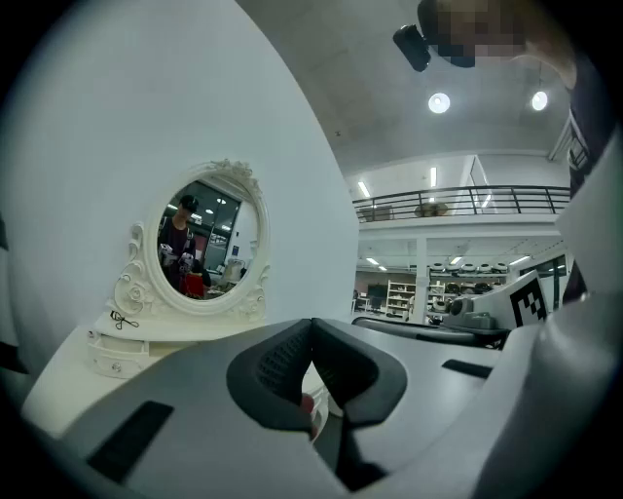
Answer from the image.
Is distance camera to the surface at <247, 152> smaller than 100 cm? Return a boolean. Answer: True
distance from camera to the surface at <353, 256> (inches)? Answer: 74.2 in from the camera.
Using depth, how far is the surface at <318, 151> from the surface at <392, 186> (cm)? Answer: It's about 466.2 cm.
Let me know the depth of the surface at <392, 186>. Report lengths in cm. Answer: The camera is 467.7 cm from the surface at <392, 186>.
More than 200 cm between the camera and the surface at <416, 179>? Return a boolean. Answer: True
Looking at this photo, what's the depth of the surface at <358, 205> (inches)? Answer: About 168.8 in.
